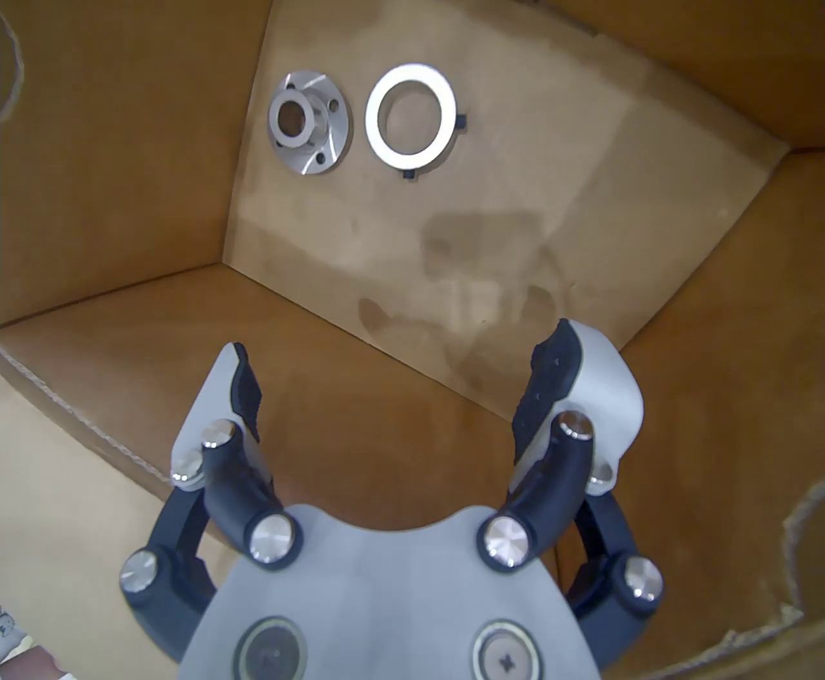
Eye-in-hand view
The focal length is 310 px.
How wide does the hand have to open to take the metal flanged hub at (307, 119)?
around 5 cm
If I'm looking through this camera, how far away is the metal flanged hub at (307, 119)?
around 17 cm
